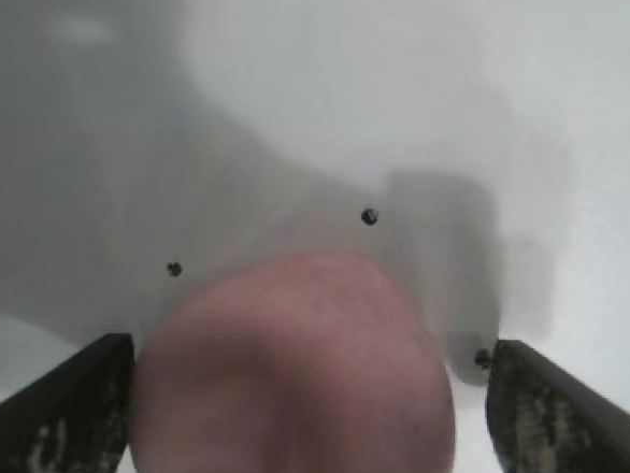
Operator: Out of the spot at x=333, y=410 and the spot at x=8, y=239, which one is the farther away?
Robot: spot at x=8, y=239
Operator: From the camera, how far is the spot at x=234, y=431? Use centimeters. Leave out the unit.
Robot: 11.2
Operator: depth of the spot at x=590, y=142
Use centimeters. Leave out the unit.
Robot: 13.0
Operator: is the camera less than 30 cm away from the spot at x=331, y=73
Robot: yes
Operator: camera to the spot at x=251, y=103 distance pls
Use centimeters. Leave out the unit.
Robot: 13.0
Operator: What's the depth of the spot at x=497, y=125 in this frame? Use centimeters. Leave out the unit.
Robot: 13.0
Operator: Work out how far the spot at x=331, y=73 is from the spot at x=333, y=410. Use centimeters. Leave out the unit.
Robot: 7.4
